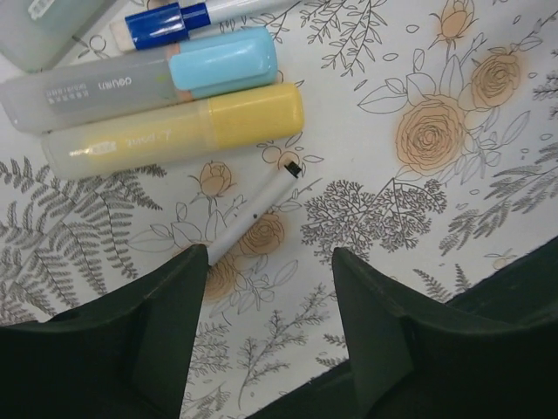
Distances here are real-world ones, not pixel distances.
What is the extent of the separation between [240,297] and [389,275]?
93 mm

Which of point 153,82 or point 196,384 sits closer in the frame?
point 153,82

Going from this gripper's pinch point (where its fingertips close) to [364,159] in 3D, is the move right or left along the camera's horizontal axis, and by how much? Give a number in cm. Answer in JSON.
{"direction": "right", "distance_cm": 5.1}

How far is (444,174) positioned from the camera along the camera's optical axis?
191 millimetres

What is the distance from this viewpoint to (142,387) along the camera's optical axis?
0.077 m

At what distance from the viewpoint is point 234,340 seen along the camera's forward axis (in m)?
0.218

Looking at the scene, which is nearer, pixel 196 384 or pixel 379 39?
pixel 379 39

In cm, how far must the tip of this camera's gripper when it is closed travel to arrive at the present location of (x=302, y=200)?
4.9

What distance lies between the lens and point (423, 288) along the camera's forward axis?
0.220 m

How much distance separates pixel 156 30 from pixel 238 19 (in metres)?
0.036

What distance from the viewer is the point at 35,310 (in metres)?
0.194

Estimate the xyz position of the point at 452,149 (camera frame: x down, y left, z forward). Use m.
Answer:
(-0.034, -0.099, 0.186)

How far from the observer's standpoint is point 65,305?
0.641ft

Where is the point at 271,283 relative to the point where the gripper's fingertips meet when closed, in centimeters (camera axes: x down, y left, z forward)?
(2.4, -0.1, 5.6)

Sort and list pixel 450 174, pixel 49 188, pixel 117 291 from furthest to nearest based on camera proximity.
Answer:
1. pixel 450 174
2. pixel 49 188
3. pixel 117 291

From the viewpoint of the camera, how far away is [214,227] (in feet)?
0.615

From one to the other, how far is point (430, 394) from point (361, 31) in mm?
153

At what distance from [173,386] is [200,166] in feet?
0.346

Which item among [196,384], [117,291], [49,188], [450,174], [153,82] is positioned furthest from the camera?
[196,384]

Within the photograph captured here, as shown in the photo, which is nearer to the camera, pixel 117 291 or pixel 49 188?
pixel 117 291

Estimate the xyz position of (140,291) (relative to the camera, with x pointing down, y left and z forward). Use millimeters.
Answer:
(21, 35, 92)

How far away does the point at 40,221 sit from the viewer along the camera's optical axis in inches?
6.91

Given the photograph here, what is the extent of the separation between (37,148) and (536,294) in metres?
0.316

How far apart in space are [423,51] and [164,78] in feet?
0.404

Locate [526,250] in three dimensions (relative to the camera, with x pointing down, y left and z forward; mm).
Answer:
(24, -164, 218)

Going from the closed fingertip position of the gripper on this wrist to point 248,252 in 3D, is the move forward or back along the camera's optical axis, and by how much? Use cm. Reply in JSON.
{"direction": "forward", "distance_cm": 4.6}

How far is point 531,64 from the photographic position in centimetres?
17.3
